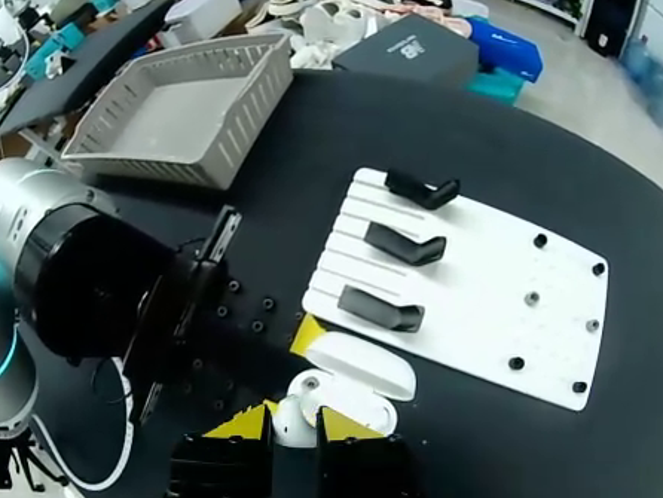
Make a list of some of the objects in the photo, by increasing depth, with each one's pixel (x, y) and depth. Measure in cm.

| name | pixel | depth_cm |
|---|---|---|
| black plastic handle | [409, 318] | 22.7 |
| white plastic board | [512, 302] | 23.1 |
| black plastic handle | [381, 237] | 25.4 |
| black plastic handle | [399, 183] | 26.3 |
| gray plastic basket | [192, 113] | 42.0 |

